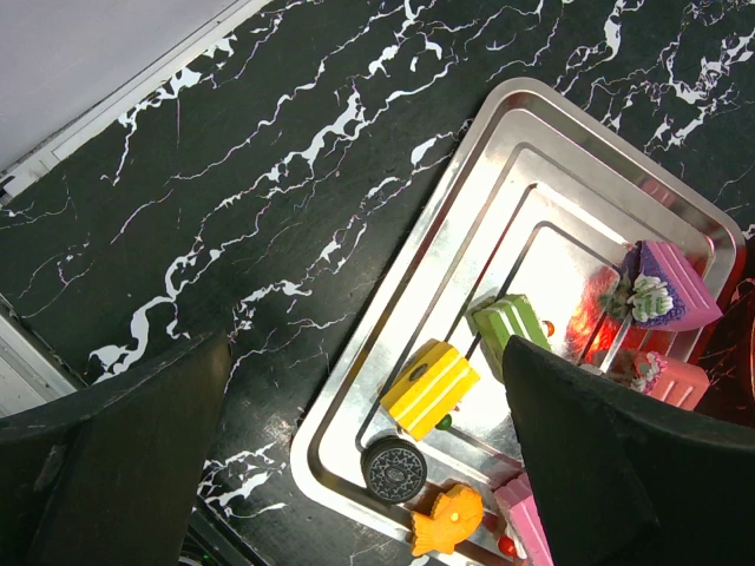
The actual distance between the dark round cookie near [394, 468] and the silver tray near [540, 199] is close to 9.0 in.
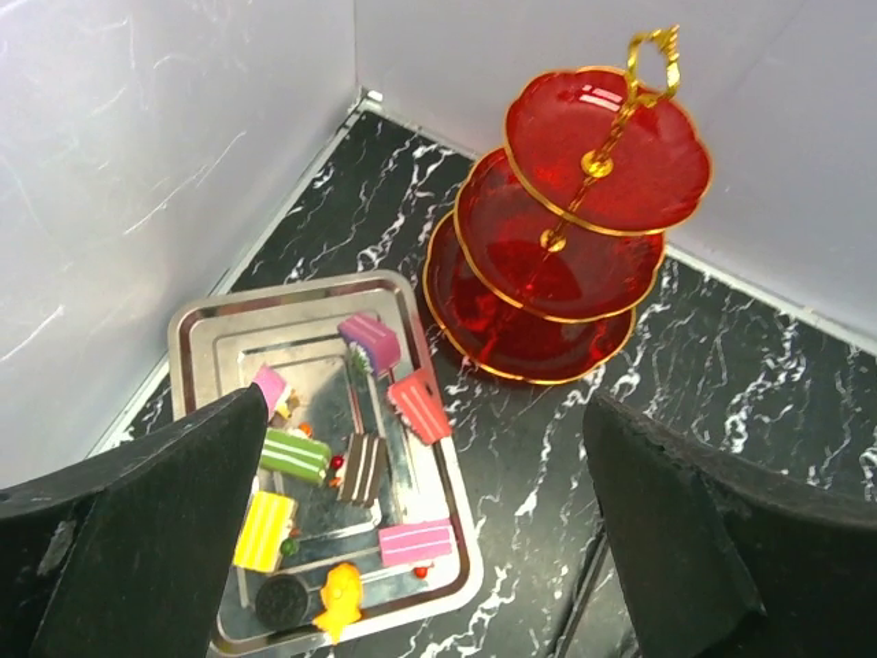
The actual distance between the black cookie near [281, 599] and the silver tray near [281, 328] is close to 10.3 in.
